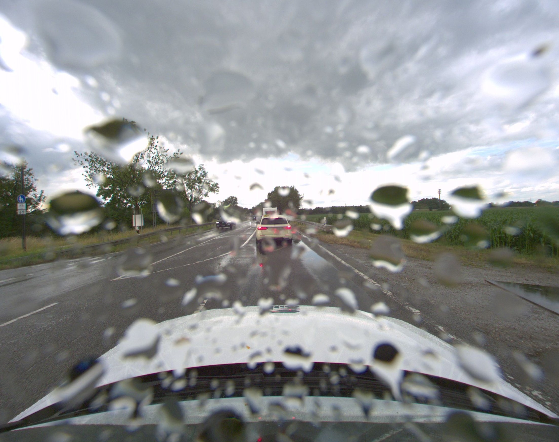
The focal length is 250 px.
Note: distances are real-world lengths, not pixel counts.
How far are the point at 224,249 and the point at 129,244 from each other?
28.0 feet

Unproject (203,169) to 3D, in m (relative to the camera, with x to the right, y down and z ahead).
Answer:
(-14.02, -9.31, 44.63)

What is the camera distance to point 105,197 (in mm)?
43307

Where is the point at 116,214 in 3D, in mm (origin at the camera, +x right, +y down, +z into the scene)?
(-28274, -1134, 41909)

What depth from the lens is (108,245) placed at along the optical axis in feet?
43.2

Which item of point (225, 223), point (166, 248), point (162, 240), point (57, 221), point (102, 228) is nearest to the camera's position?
point (166, 248)

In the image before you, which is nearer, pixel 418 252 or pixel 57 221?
pixel 418 252

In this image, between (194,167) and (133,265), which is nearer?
(133,265)

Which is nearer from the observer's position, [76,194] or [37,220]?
[37,220]

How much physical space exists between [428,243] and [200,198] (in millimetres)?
35918

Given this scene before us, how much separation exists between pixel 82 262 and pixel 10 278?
2.28 meters

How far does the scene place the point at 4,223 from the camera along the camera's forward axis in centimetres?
2693

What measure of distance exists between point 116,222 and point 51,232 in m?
9.39

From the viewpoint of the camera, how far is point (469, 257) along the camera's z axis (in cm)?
975

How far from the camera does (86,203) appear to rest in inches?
1477

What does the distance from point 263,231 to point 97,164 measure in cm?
2487

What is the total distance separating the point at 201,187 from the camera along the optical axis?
43567 mm

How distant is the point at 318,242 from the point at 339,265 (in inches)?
210

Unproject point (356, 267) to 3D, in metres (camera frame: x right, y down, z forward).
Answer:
(2.11, 1.26, 6.85)

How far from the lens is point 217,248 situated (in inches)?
455

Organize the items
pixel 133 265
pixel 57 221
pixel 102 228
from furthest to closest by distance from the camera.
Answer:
1. pixel 102 228
2. pixel 57 221
3. pixel 133 265

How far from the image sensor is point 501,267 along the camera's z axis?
8.10 metres

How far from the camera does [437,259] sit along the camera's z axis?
8.81 meters
